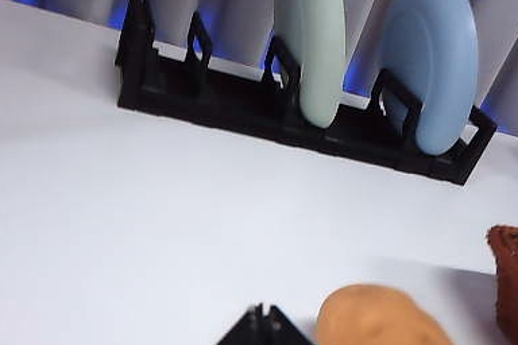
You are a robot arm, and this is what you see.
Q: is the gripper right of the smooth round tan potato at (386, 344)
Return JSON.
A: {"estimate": false}
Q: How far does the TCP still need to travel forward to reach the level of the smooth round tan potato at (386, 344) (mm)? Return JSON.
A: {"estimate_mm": 155}
